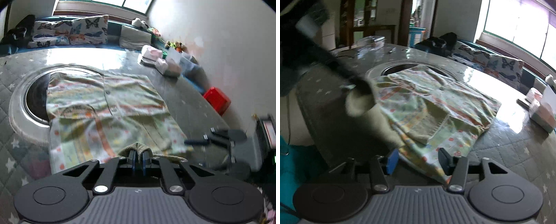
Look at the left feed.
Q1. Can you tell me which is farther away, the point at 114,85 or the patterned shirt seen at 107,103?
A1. the point at 114,85

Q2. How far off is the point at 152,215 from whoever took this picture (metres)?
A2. about 0.042 metres

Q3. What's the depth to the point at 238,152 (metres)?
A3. about 0.184 metres

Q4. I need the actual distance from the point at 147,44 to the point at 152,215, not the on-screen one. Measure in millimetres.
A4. about 2387 millimetres

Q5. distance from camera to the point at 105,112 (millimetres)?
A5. about 284 millimetres

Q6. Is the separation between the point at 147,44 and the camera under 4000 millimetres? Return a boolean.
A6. true

